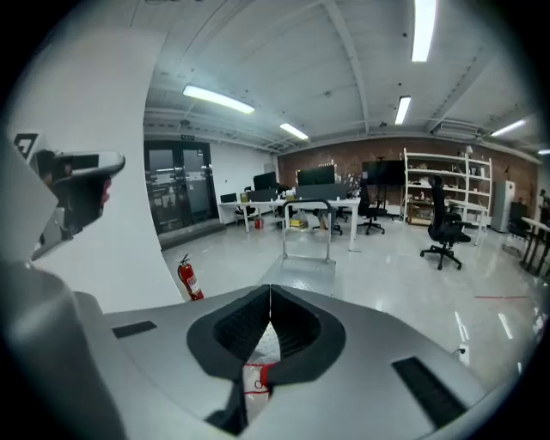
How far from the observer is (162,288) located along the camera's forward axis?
80.7cm

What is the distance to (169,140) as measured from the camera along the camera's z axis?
237.6 centimetres

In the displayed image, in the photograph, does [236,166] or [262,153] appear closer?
[236,166]

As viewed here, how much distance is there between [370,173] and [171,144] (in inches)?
217.95

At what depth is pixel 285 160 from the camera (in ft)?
16.04

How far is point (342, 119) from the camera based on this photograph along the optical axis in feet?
8.67

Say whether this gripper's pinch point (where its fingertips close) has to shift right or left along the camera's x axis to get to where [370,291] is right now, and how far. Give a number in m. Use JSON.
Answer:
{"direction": "right", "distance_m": 0.929}

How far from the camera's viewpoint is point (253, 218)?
4438 mm

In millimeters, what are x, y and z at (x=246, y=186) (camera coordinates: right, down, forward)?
(-920, -1207, 4303)

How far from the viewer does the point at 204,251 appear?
2216 millimetres

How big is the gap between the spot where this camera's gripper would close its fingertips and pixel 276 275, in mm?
1146

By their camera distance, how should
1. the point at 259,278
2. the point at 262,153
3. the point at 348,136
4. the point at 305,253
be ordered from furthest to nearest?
the point at 262,153, the point at 348,136, the point at 305,253, the point at 259,278

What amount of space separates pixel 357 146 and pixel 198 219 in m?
5.20

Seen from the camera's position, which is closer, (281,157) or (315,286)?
(315,286)

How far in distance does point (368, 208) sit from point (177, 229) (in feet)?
14.29

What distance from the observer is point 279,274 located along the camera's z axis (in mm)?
1172

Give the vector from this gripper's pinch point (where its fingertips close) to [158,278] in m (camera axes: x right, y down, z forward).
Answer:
(-0.918, 0.398, 0.693)

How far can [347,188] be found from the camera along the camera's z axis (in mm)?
1623

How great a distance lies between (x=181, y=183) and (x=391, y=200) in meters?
5.96

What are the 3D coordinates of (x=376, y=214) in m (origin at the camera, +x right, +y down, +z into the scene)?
(2.068, -0.157, 2.194)

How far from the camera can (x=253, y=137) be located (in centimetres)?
362.2

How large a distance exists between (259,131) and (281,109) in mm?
984

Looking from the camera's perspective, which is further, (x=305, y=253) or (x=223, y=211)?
(x=223, y=211)

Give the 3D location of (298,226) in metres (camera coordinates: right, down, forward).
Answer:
(0.459, 0.076, 2.318)

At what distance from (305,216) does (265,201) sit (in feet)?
2.74

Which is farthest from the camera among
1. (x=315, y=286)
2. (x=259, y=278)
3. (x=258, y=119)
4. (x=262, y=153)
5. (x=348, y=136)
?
(x=262, y=153)

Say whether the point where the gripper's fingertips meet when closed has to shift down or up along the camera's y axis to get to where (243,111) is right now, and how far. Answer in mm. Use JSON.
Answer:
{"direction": "up", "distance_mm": 1879}
